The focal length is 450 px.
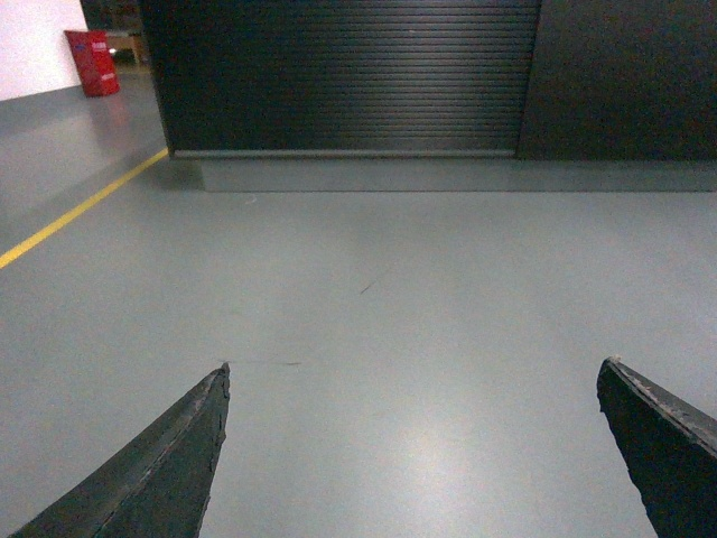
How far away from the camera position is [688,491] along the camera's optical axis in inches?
2.85

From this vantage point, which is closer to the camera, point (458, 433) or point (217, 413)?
point (217, 413)

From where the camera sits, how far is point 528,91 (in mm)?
1573

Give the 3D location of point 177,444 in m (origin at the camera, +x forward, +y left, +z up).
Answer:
(0.076, 0.032, -0.029)

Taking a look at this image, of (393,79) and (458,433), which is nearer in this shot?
(458,433)

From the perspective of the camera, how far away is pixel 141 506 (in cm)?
6.7

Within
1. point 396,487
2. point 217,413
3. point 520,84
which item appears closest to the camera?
point 217,413

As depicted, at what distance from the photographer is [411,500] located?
0.697 m

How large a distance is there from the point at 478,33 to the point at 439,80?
19.1 cm

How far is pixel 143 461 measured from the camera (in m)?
0.072

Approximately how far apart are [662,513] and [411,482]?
708 mm

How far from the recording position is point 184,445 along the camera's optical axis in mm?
78

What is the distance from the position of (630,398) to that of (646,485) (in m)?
0.016

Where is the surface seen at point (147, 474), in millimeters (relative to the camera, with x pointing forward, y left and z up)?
(69, 34, -31)

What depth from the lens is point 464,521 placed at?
0.666 m

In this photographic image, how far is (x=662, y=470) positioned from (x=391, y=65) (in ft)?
5.570

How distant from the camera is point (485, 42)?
1516 millimetres
